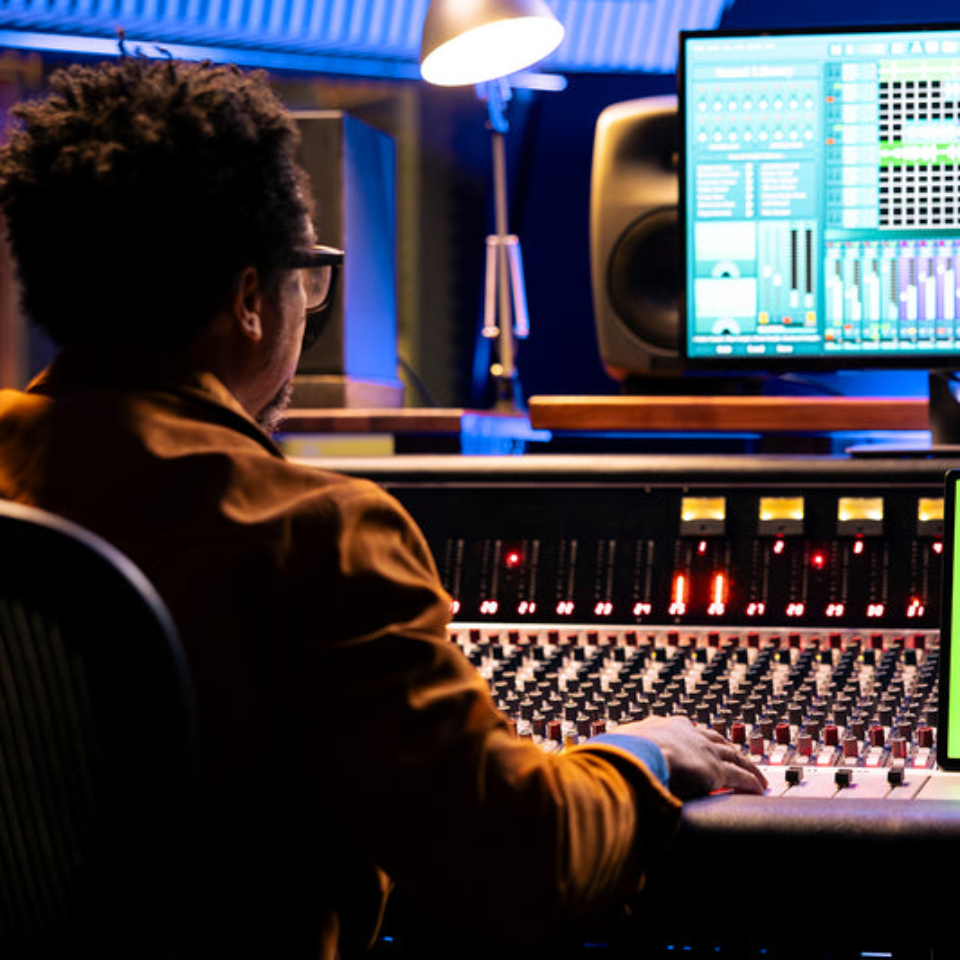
Please estimate the real-world length of the studio monitor speaker near x=366, y=265, taking its longest visible dimension.
A. 2.2 feet
B. 1.2 feet
C. 4.2 feet
B

What's the range from the camera to the eyeglasses?
A. 9.2 feet
B. 5.6 feet
C. 15.2 feet
B

I need to know which is nearer the camera, the mixing console near x=733, y=694 or the studio monitor speaker near x=366, y=265.
A. the studio monitor speaker
B. the mixing console
B

dist the studio monitor speaker near x=366, y=265 to the eyeglasses near x=317, y=283?
A. 5.4 feet
B. 3.4 feet
B

